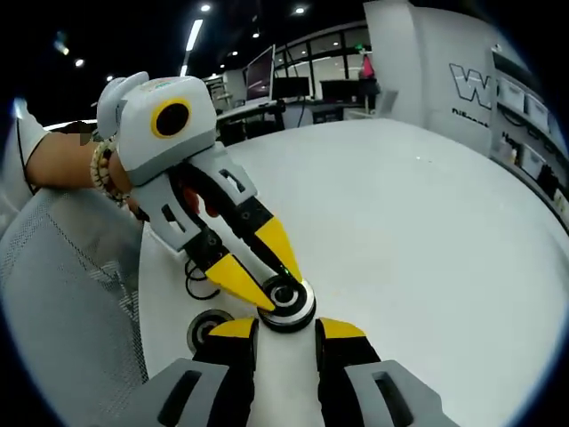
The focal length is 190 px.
depth reading for point (378, 143) (cm):
44.3
the wheel at (292, 303) to point (343, 116) dist (cm):
229.0
point (393, 101) → point (248, 295) length (cm):
223.5
the wheel at (292, 303) distance to camera (cm):
12.0
farther from camera (point (393, 101) vs point (343, 116)):
point (343, 116)
measured depth of point (428, 242) (cm):
16.7
depth diff point (367, 220) - point (248, 295) (cm):
9.9
point (400, 151) distance to camera (cm):
39.3
